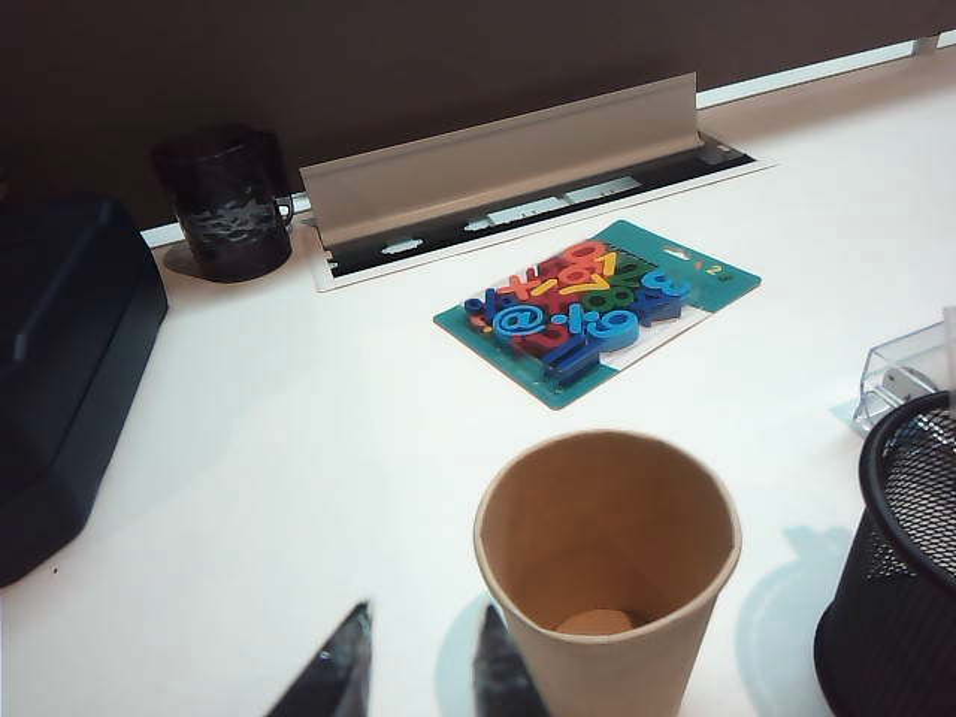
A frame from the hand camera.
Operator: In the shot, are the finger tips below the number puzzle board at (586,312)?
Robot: Yes.
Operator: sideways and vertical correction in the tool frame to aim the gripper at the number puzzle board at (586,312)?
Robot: The gripper should go 6.6 centimetres right and 10.0 centimetres down.
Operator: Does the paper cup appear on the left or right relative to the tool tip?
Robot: Pretty sure it's right.
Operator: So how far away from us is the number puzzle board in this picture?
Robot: Around 42.3 centimetres.
